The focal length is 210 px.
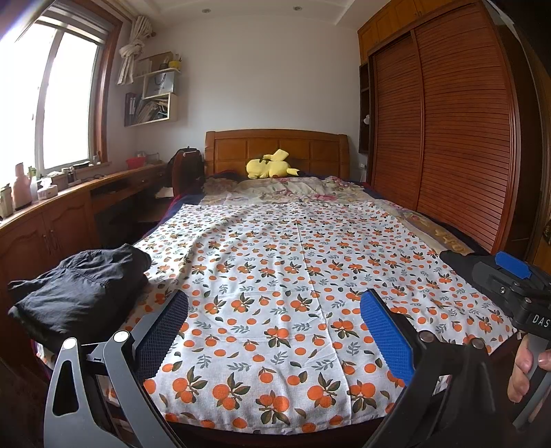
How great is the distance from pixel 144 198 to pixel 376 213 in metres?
1.758

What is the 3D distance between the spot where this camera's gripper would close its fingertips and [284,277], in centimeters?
46.7

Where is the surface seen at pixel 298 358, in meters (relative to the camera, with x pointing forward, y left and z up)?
(0.323, -0.043, -0.224)

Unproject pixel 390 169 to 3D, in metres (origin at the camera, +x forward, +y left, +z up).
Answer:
(1.489, -0.948, 0.507)

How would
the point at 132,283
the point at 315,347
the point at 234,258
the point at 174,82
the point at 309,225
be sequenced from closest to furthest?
the point at 315,347
the point at 132,283
the point at 234,258
the point at 309,225
the point at 174,82

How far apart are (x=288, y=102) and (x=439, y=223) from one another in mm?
1837

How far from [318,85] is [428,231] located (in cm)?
193.1

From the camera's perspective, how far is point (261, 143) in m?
1.994

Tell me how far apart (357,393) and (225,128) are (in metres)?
2.290

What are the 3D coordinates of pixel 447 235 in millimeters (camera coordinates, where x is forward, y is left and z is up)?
(727, -792, -18)

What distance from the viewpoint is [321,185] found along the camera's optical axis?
1.762m

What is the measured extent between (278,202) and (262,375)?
3.773 feet

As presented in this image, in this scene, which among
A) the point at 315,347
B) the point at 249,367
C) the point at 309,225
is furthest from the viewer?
the point at 309,225

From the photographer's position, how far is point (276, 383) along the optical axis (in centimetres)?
26.9

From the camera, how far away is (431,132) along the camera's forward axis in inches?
36.26

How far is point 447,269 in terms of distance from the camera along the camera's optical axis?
532mm

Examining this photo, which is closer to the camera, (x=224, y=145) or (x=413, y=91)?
(x=413, y=91)

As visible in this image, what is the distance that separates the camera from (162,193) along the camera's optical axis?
1626 millimetres

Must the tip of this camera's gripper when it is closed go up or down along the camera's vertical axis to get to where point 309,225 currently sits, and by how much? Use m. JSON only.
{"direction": "up", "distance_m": 0.063}

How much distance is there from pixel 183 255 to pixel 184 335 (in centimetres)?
36.3

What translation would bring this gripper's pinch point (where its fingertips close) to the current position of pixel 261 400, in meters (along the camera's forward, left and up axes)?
(0.106, 0.018, -0.212)

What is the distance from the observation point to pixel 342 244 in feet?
2.578

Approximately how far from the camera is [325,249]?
29.21 inches

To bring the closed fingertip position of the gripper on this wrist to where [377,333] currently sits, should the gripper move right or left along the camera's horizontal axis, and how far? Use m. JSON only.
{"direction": "right", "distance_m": 0.053}

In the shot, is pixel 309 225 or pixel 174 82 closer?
pixel 309 225

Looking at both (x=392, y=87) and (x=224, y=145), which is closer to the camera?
(x=392, y=87)

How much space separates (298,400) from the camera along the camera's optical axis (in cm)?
23.7
